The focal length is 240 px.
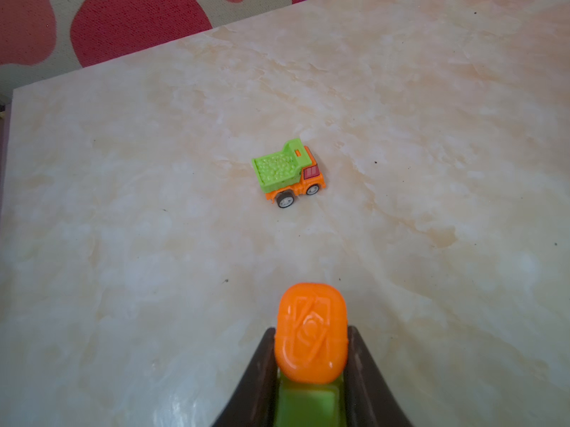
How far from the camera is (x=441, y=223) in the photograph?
16.2 centimetres

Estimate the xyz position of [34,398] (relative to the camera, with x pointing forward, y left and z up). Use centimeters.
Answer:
(14.6, 13.0, -9.0)

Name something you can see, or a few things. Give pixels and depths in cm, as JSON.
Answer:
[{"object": "orange-and-green toy car", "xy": [310, 329], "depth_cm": 8.0}]

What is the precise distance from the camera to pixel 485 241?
15.1 centimetres

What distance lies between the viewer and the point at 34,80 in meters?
0.342

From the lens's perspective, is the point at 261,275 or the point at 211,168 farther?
the point at 211,168

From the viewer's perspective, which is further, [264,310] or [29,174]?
[29,174]

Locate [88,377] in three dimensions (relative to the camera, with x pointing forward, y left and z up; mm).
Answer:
(147, 105, -83)

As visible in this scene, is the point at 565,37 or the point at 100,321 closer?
the point at 100,321

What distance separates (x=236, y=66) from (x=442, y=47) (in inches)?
9.86

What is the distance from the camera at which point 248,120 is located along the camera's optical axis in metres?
0.235

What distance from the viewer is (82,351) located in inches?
6.04

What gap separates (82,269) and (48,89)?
0.236 m

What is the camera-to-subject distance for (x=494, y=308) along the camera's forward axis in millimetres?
133

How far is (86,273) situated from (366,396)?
0.191 metres

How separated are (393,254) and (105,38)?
1.447 ft

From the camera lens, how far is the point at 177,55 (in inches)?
11.97

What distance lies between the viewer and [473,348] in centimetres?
12.6
